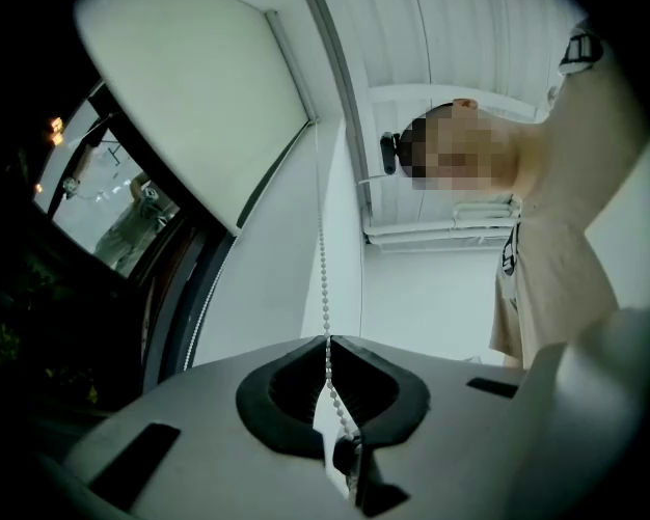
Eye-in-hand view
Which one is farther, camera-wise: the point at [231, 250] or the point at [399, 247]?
the point at [399, 247]

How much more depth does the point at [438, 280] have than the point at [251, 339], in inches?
around 54.4 in

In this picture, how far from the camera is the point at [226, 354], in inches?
around 8.6 in

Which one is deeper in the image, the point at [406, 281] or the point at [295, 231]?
the point at [406, 281]

